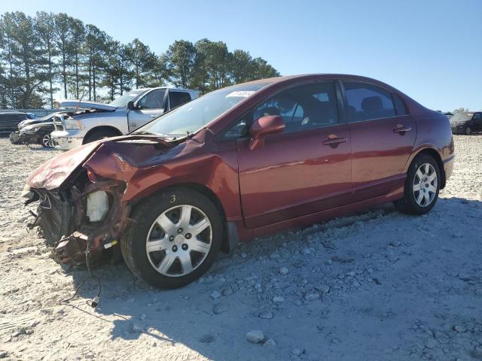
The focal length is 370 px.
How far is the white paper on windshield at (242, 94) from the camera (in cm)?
359.1
